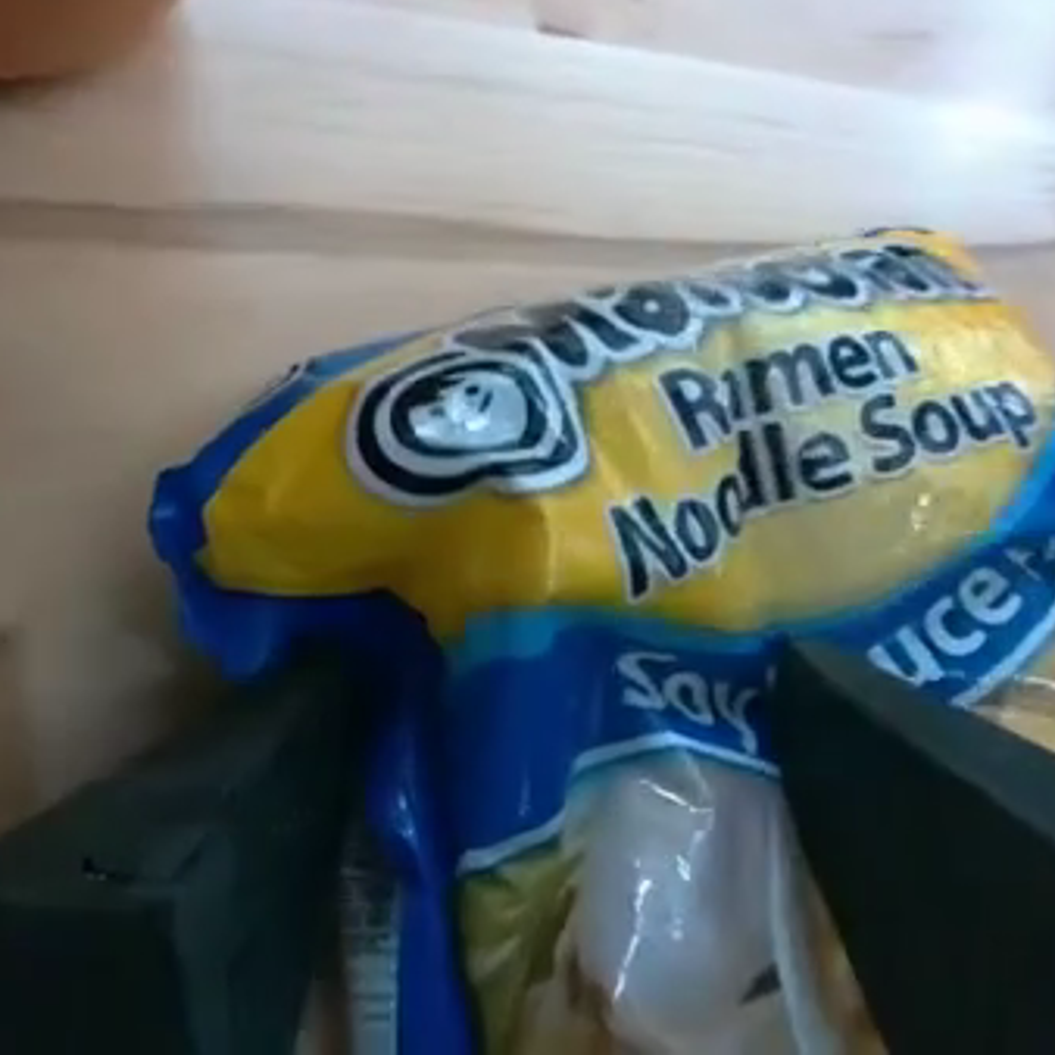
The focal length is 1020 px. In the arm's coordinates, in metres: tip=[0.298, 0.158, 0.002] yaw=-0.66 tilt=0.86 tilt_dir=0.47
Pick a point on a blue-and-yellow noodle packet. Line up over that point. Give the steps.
Blue-and-yellow noodle packet: pixel (613, 482)
Where the gripper would land: (567, 679)
Error right in the picture ≈ -0.008 m (measured in the arm's xy plane; from this camera angle, the point appears right of the landing spot)
Error up in the picture ≈ 0.013 m
Picture right, in the arm's axes = (cos(yaw), sin(yaw)) = (cos(-0.66), sin(-0.66)) = (0.790, -0.613)
Picture up, in the arm's axes = (-sin(yaw), cos(yaw)) = (0.613, 0.790)
Move = error right × picture right + error up × picture up = -0.008 × (0.790, -0.613) + 0.013 × (0.613, 0.790) = (0.002, 0.015) m
Target = tip + move = (0.298, 0.158) + (0.002, 0.015) = (0.300, 0.173) m
Length of the move = √(0.002² + 0.015²) = 0.015 m
Lined up already (within 0.02 m)? 0.015 < 0.02, so yes
